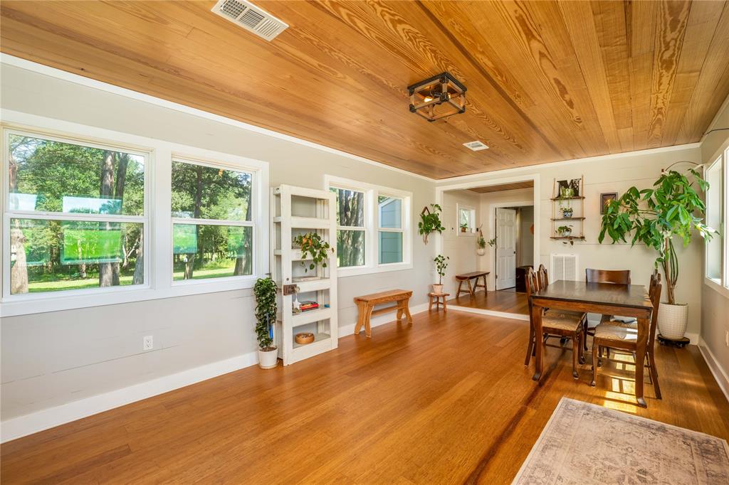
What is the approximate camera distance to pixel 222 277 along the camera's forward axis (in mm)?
3375

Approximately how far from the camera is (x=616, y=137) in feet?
13.1

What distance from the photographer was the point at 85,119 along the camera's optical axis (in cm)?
252

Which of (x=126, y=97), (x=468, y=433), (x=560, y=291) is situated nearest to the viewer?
(x=468, y=433)

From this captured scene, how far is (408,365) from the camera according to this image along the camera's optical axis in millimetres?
3459

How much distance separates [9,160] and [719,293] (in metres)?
5.91

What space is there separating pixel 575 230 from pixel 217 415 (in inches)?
205

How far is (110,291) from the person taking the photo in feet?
8.70

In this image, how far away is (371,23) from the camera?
6.26 feet

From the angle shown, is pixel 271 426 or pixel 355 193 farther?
pixel 355 193

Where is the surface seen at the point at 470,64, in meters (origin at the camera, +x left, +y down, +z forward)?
(-0.74, -1.24, 2.32)

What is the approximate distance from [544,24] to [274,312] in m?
3.18

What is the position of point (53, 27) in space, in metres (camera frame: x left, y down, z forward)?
(1.80, -1.25, 1.93)

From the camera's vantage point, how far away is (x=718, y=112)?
3.17m

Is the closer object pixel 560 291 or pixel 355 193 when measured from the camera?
pixel 560 291

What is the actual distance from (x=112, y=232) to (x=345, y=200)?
9.26 ft

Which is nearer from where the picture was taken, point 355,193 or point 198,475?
point 198,475

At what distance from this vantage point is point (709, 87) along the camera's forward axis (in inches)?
105

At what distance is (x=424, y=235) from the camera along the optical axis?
6172 mm

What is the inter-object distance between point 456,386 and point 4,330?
3345 mm

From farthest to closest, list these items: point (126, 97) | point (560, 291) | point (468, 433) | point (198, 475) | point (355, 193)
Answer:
point (355, 193), point (560, 291), point (126, 97), point (468, 433), point (198, 475)

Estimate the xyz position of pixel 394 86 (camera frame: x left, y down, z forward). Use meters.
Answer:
(-0.23, -1.24, 2.64)

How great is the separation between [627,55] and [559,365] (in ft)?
9.10
